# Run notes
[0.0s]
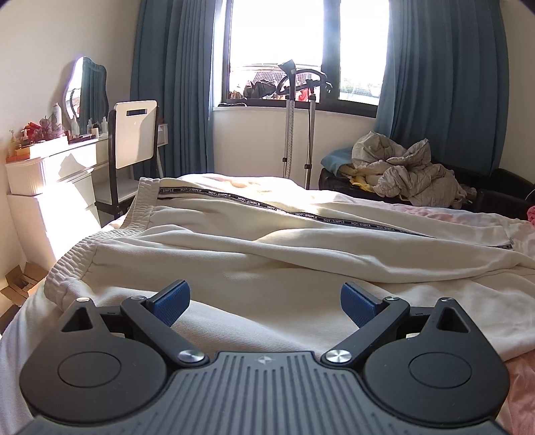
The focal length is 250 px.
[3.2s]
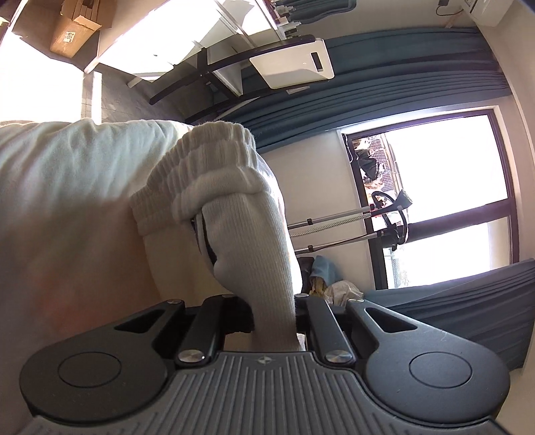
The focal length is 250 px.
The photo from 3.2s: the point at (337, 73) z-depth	1.46m
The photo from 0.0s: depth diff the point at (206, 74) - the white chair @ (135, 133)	0.36m
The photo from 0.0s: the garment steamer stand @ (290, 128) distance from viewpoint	1.38m
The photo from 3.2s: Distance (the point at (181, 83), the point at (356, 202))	1.29m
